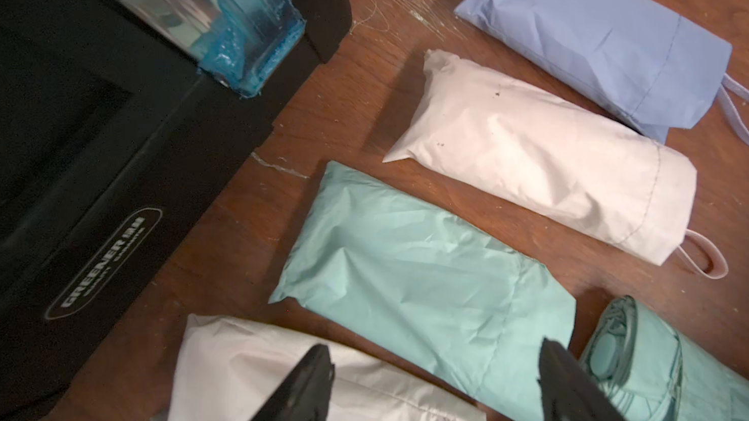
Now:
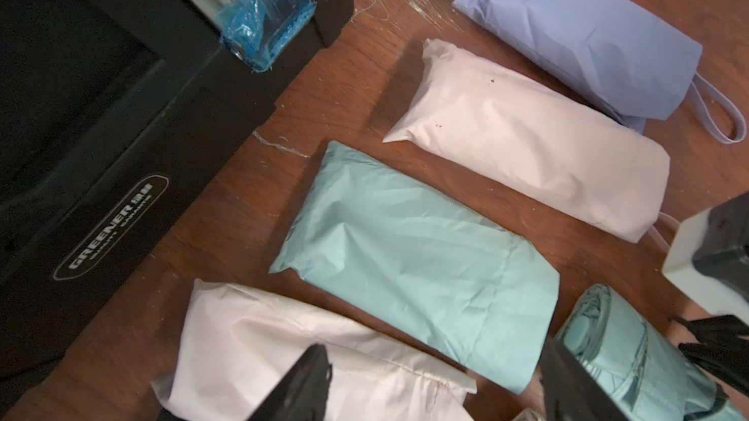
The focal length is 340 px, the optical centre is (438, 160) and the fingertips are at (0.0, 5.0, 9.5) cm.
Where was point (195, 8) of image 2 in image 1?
[167, 41]
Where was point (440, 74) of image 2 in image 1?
[441, 89]
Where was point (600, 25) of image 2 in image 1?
[615, 27]
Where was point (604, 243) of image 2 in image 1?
[625, 263]
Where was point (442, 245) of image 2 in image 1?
[447, 271]
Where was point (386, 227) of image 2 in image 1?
[388, 252]
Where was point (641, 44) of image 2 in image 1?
[662, 46]
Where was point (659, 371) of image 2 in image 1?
[698, 389]
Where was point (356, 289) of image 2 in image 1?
[359, 317]
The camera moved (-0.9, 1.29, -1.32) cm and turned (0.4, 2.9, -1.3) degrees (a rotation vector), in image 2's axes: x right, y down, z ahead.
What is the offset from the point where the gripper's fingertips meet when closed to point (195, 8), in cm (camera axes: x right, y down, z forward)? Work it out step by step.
Match in image 1: (167, 41)
Lens distortion: small
Without the rotation = (167, 41) rotated by (-0.4, -2.9, 1.3) degrees = (141, 32)
Parallax in x = 141 - 195 = -54 px
Pixels from centre = 141 - 438 = -297 px
Depth = (focal length * move right - pixels from centre * move ahead) / parallax = (340 * (-0.9) - (-297) * (-1.32)) / (-54) = (-306 - 392.04) / (-54) = -698.04 / (-54) = 12.9 cm
Right of the camera: about -9.2 cm
Down from the camera: about -5.4 cm
Offset = (right, down, depth) - fingertips = (-9.2, -5.4, 12.9) - (0.0, 5.0, 9.5) = (-9.2, -10.4, 3.4) cm
Would closing now pinch that exact spot? no
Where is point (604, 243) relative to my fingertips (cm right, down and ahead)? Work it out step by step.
Match in image 1: (625, 263)
Lens distortion: small
Without the rotation = (625, 263) rotated by (-0.4, -2.9, 1.3) degrees = (601, 267)
Parallax in y = 267 - 243 = 24 px
Pixels from centre = 267 - 160 = 107 px
Depth = (focal length * move down - pixels from centre * move ahead) / parallax = (340 * 1.29 - 107 * (-1.32)) / 24 = (438.6 - (-141.24)) / 24 = 579.84 / 24 = 24.2 cm
Right of the camera: about 11.8 cm
Down from the camera: about 5.5 cm
Offset = (right, down, depth) - fingertips = (11.8, 5.5, 24.2) - (0.0, 5.0, 9.5) = (11.8, 0.5, 14.7) cm
Would closing now pinch that exact spot? no
